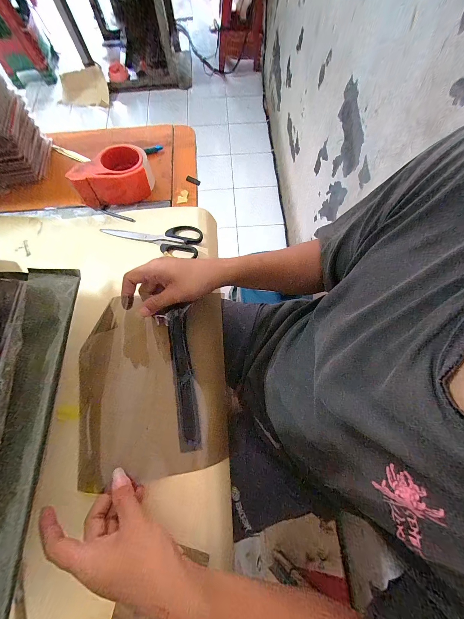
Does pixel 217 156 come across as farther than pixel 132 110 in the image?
No

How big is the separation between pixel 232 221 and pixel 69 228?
1.074 meters

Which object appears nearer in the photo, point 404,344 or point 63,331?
point 404,344

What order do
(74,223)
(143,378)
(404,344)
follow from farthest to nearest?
(74,223)
(143,378)
(404,344)

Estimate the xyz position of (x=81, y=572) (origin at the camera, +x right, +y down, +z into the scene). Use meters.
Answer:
(-0.146, 0.254, 0.224)

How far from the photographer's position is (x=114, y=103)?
206.2 cm

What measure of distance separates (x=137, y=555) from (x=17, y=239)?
532 mm

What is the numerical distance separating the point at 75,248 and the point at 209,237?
0.827 feet

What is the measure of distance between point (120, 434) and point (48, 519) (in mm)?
103

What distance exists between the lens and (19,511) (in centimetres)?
22.6

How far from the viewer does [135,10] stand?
176.8cm

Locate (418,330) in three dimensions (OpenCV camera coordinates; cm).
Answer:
(15.0, 1.7, 18.6)

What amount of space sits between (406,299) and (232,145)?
6.879 ft

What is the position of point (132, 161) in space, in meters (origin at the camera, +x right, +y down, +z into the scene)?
(-0.193, -0.288, 0.449)

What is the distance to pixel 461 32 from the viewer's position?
13.32 inches

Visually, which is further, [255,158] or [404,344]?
[255,158]

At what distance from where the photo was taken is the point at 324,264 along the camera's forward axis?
0.397 meters

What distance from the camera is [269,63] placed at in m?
1.675

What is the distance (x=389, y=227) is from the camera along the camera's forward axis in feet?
0.760

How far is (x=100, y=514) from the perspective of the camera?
281mm

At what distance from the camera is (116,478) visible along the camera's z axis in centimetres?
29.3

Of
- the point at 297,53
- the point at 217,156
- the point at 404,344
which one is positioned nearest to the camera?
the point at 404,344

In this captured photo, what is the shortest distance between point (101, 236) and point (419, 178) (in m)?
0.481
